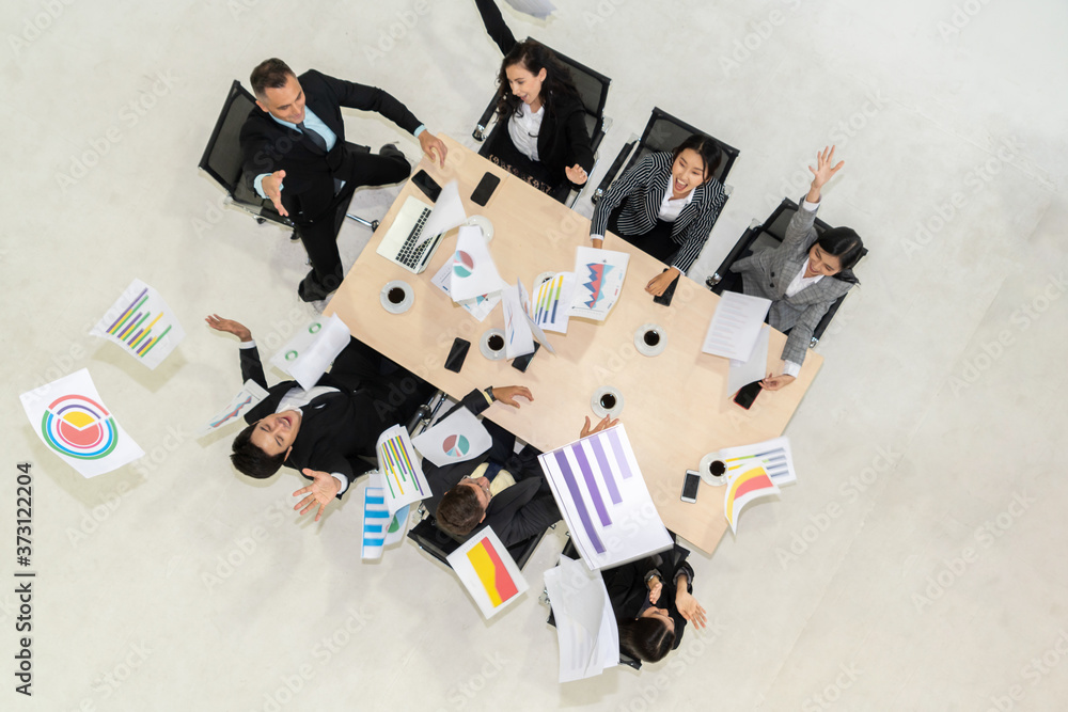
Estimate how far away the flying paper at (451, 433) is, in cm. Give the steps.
Edge pixels: (424, 458), (481, 420)
Real span parallel to the image plane: about 25.6 cm
Span in pixels = sqrt((481 - 424)^2 + (458 - 420)^2) = 69 px
Focal length: about 640 px
Distance = focal length * real span / span in pixels = 640 * 25.6 / 69 = 237.4 cm
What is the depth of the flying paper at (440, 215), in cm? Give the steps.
Edge pixels: (452, 180), (421, 243)
Real span parallel to the image plane: about 26.2 cm
Span in pixels = sqrt((452 - 421)^2 + (243 - 180)^2) = 70 px
Distance = focal length * real span / span in pixels = 640 * 26.2 / 70 = 239.5 cm
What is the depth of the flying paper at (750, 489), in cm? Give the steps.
Edge pixels: (724, 512), (767, 472)
Real span parallel to the image plane: about 22.1 cm
Span in pixels = sqrt((767 - 724)^2 + (512 - 472)^2) = 59 px
Distance = focal length * real span / span in pixels = 640 * 22.1 / 59 = 239.7 cm
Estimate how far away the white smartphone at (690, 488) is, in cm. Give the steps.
Edge pixels: (693, 470), (687, 502)
Real span parallel to the image plane: about 12.4 cm
Span in pixels = sqrt((693 - 687)^2 + (502 - 470)^2) = 33 px
Distance = focal length * real span / span in pixels = 640 * 12.4 / 33 = 240.5 cm
